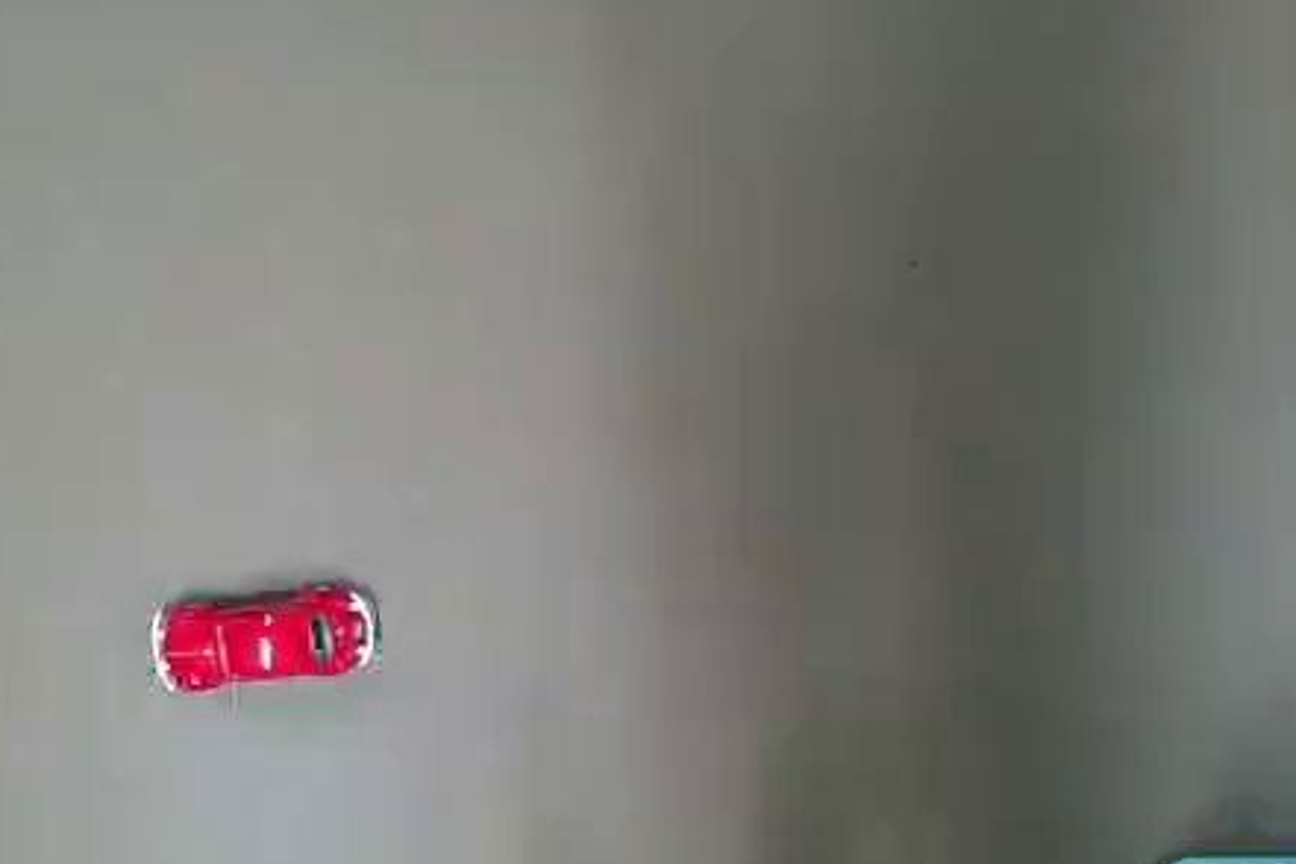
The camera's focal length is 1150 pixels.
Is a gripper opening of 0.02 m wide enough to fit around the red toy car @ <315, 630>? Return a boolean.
false

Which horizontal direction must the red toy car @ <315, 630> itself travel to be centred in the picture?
right

